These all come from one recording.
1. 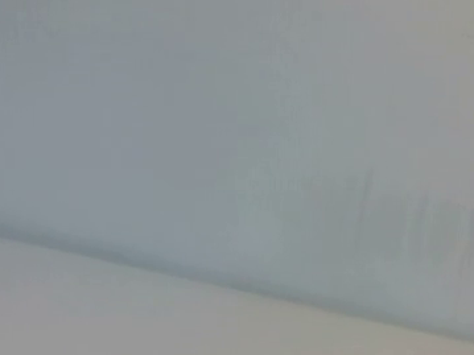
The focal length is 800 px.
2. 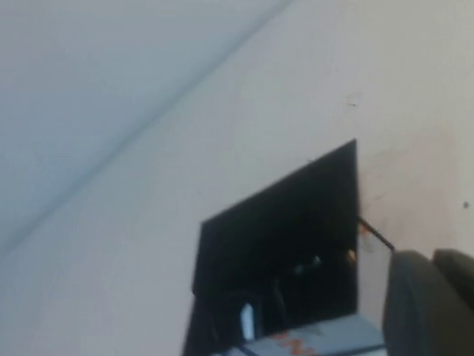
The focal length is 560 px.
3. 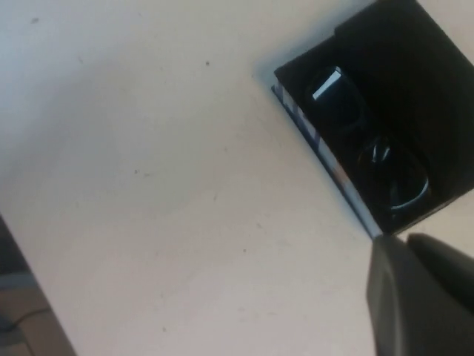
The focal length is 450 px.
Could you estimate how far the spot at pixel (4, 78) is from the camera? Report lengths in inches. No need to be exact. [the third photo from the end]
32 in
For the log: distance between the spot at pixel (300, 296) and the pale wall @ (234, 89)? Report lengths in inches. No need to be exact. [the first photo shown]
9 in
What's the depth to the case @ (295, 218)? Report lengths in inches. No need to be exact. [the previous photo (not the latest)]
16 in
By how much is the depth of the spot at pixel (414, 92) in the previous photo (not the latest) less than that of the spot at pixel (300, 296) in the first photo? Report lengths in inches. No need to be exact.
13 in
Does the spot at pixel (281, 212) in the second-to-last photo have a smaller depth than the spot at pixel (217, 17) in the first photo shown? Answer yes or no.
yes
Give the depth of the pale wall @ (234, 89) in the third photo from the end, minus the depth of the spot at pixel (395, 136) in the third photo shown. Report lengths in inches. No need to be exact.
15 in
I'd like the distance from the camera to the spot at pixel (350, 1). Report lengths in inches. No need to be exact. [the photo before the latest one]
26 in
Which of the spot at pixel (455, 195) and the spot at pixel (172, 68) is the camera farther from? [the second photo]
the spot at pixel (172, 68)
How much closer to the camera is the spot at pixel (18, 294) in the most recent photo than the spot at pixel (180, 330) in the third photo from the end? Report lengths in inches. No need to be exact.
13 in
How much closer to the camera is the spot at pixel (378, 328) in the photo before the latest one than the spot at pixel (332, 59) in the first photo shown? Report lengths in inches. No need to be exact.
15 in
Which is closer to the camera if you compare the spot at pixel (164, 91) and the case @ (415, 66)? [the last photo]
the case @ (415, 66)
